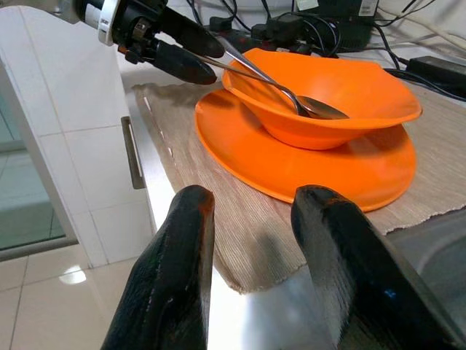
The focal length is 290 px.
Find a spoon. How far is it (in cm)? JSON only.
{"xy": [306, 105], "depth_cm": 30.3}
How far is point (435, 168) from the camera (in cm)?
26.6
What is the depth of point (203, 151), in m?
0.277
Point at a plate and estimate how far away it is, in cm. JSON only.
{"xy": [371, 169], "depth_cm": 25.6}
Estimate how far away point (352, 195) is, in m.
0.228
